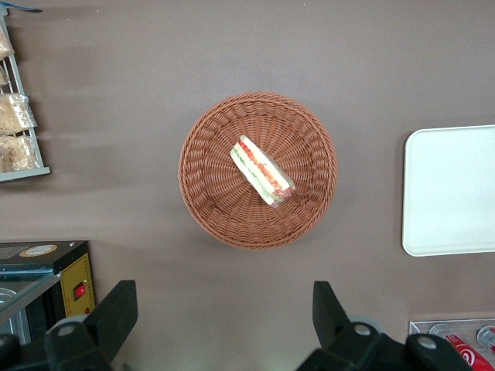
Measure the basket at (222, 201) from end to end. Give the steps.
Physical size ≈ 29.2 cm
Edges: (257, 92), (257, 249)
Apparent size = 249 - 92 = 157 px
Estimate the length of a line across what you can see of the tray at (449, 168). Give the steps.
Physical size ≈ 26.3 cm
Edges: (448, 128), (448, 253)
Apparent size = 253 - 128 = 125 px
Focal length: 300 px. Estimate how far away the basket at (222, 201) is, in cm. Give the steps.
Distance = focal length * physical size / apparent size = 300 * 29.2 / 157 = 55.8 cm
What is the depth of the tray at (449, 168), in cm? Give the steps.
Distance = focal length * physical size / apparent size = 300 * 26.3 / 125 = 63.1 cm
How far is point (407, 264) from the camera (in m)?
0.644
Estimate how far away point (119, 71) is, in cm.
57.5
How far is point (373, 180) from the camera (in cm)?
61.2
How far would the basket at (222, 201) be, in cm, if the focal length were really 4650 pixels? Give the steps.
Distance = focal length * physical size / apparent size = 4650 * 29.2 / 157 = 864.8 cm
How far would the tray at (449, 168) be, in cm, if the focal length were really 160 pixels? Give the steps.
Distance = focal length * physical size / apparent size = 160 * 26.3 / 125 = 33.7 cm
